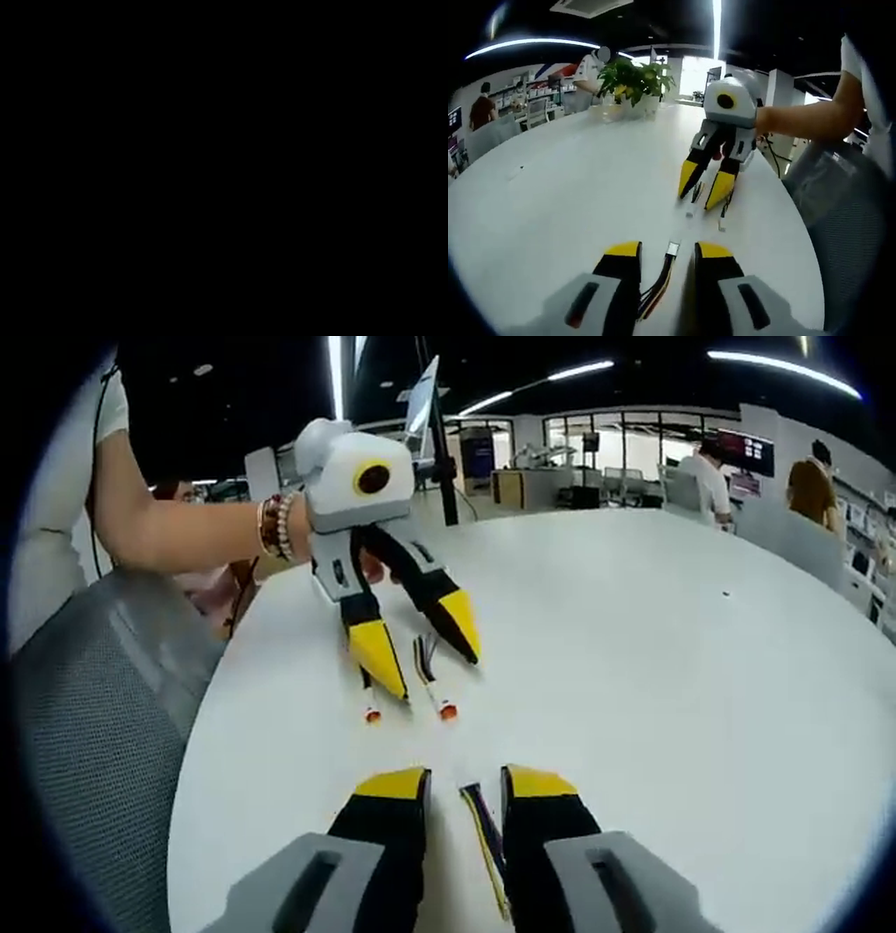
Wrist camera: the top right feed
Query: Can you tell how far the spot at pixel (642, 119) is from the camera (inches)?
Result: 26.2 in.
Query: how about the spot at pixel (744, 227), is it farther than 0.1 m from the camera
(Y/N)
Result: Y.
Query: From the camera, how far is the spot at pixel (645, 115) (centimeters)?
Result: 66.5 cm.
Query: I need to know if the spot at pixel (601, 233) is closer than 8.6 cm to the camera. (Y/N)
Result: N.
